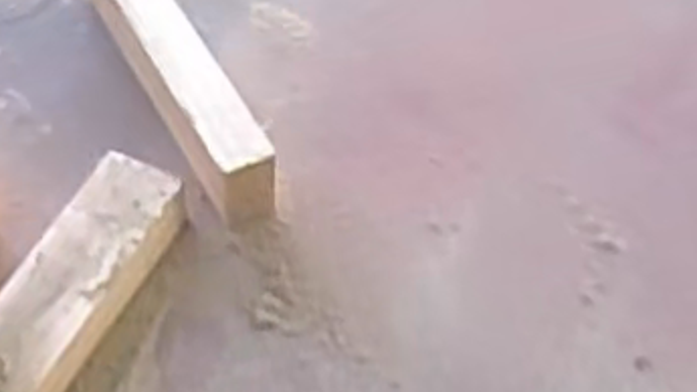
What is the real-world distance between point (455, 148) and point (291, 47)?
147 mm

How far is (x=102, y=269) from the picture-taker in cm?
80.8

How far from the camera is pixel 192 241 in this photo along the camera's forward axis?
2.834ft

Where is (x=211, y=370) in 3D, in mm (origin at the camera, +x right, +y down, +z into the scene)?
(-83, 106, 809)

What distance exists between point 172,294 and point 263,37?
24.3 cm

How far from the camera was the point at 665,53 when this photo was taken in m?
0.992

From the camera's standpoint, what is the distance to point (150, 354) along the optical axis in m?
0.811

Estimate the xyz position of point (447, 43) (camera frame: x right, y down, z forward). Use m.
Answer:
(0.074, -0.115, 1.015)

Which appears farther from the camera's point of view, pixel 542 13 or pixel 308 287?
pixel 542 13

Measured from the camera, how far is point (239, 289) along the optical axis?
0.846 meters

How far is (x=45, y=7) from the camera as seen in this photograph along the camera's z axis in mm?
1008

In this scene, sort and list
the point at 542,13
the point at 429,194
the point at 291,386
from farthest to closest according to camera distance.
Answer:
the point at 542,13 > the point at 429,194 > the point at 291,386

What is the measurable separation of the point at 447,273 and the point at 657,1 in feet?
0.985

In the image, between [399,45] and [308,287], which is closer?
[308,287]

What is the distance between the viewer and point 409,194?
91.9 cm

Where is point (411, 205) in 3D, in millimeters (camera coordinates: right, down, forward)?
(42, 6, 914)

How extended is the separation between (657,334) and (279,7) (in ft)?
1.231

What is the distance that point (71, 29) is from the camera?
995mm

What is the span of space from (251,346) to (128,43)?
0.253 metres

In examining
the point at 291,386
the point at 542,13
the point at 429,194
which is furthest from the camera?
the point at 542,13

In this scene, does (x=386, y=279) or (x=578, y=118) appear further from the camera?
(x=578, y=118)

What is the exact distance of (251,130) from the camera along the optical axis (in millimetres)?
857

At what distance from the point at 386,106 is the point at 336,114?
0.039 metres
